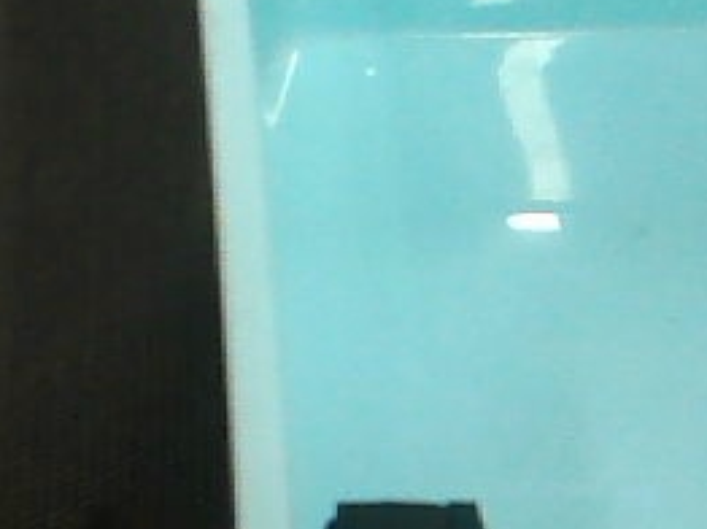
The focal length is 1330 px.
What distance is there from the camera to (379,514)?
0.344 feet

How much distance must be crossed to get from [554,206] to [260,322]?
0.421ft

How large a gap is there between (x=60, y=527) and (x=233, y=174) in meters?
0.13

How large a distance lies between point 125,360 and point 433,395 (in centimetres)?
5.5

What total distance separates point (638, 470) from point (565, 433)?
12 millimetres

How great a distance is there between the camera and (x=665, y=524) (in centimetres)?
20.8

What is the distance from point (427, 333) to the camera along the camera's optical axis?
0.22m

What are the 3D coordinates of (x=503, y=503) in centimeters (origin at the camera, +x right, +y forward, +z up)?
(2.3, 21.1, -3.7)

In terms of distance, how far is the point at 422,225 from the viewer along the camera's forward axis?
225 millimetres

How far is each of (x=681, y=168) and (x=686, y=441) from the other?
46 millimetres

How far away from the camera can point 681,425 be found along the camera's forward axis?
0.21 metres

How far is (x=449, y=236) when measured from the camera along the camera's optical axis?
223 millimetres

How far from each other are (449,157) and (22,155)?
0.08m

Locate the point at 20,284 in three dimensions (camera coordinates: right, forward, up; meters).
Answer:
(-0.060, 0.237, -0.004)

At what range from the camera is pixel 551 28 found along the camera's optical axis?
23.1 cm

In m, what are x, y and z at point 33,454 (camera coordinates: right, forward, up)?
(-0.055, 0.228, -0.033)

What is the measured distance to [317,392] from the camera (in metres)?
0.22

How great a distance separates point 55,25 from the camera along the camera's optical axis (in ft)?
0.84
